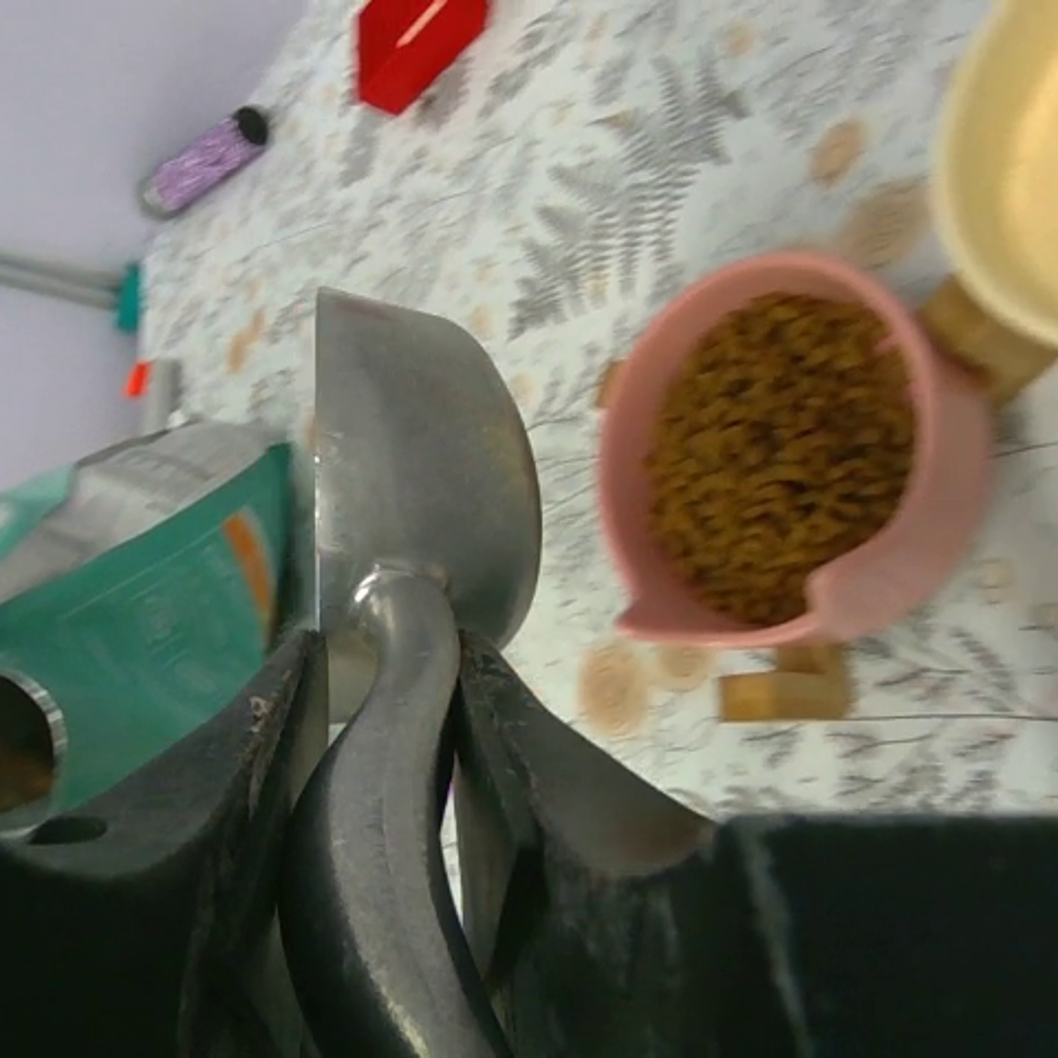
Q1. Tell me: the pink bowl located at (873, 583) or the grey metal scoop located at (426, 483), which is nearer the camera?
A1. The grey metal scoop.

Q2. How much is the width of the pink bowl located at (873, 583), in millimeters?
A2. It measures about 128mm.

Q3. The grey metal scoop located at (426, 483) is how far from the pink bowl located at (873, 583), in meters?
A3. About 0.173m apart.

